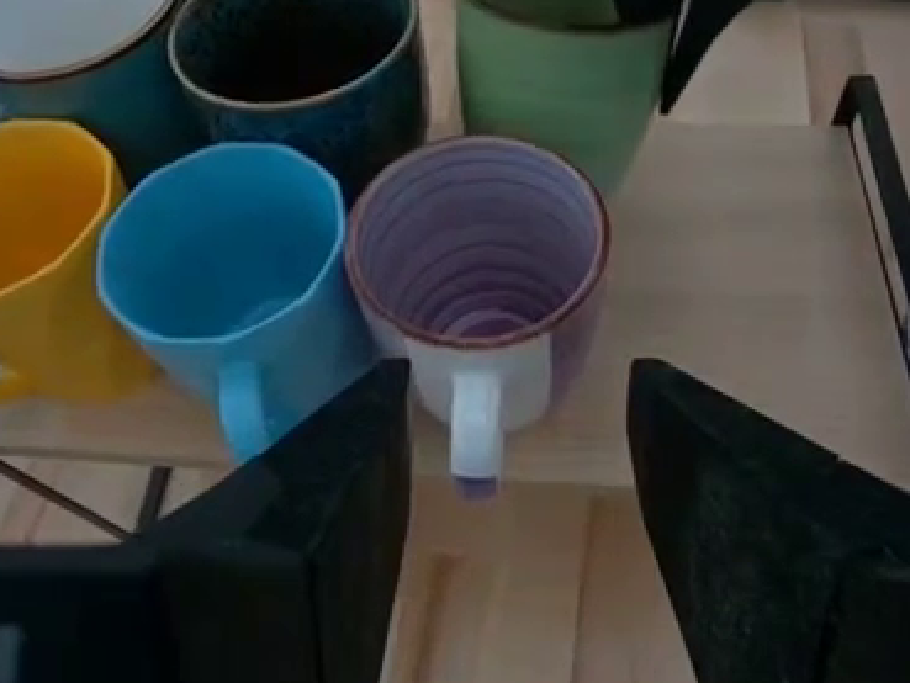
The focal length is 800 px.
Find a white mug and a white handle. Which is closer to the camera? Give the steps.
White mug: at (70, 23), depth ≈ 31.5 cm
White handle: at (477, 425), depth ≈ 24.2 cm
Compare the depths: 24.2 < 31.5
Closer: white handle
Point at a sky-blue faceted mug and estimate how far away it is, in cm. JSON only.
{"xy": [223, 282], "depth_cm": 32.7}
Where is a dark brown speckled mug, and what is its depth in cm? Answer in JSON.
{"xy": [294, 48], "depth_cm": 35.4}
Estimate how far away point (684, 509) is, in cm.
8.7
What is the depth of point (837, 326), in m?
0.34
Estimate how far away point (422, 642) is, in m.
0.42
